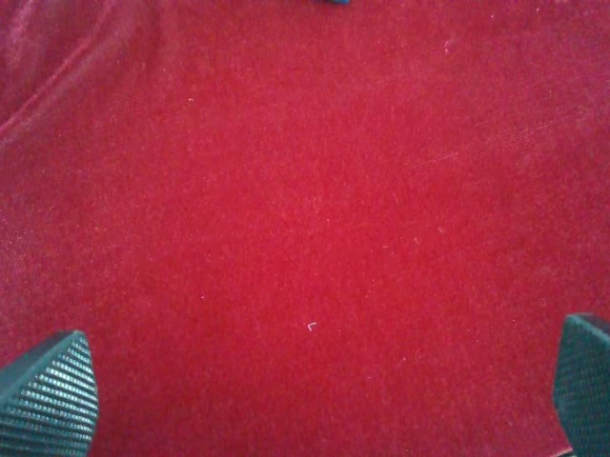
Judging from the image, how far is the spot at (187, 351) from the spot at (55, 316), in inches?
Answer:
3.1 inches
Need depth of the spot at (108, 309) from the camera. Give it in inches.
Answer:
13.2 inches
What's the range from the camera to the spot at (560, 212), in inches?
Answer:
14.5 inches
